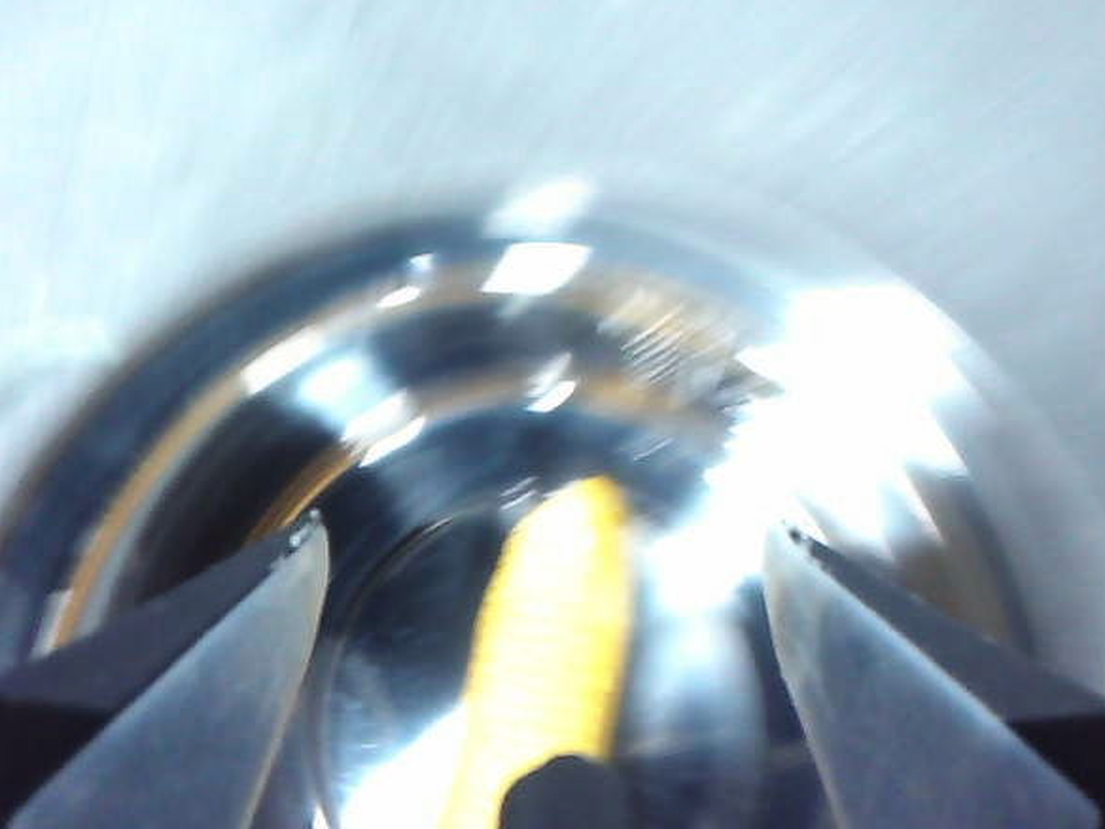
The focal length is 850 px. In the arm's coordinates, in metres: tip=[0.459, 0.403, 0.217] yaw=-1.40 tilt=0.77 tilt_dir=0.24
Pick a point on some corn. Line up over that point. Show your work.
Corn: at (553, 648)
Where the gripper would land: (586, 656)
Gap right in the image ≈ -0.010 m
Gap up in the image ≈ 0.002 m
Image right, in the arm's axes = (cos(yaw), sin(yaw)) = (cos(-1.40), sin(-1.40)) = (0.170, -0.985)
Image up, in the arm's axes = (-sin(yaw), cos(yaw)) = (0.985, 0.170)
Move = gap right × image right + gap up × image up = -0.010 × (0.170, -0.985) + 0.002 × (0.985, 0.170) = (0.000, 0.010) m
Goal = tip + move = (0.459, 0.403) + (0.000, 0.010) = (0.459, 0.413) m
Distance to move = √(0.000² + 0.010²) = 0.010 m
Lined up before moving (within 0.02 m)? 0.010 < 0.02, so yes
